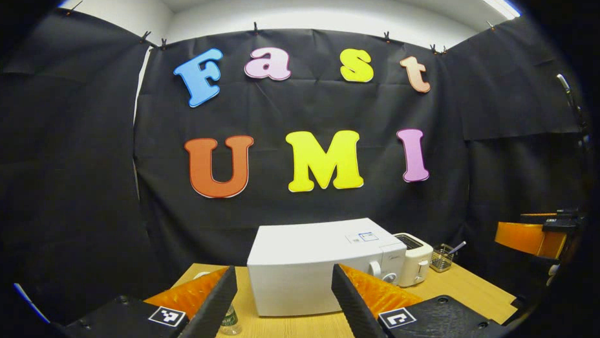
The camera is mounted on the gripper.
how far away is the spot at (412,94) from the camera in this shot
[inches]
Around 36.5in.
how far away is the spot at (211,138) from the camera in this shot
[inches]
Around 31.9in.
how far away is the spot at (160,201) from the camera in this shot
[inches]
Around 28.9in.
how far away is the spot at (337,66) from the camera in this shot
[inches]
Around 35.2in.
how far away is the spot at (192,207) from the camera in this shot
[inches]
Around 30.5in.
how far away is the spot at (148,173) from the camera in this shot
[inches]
Around 27.9in.
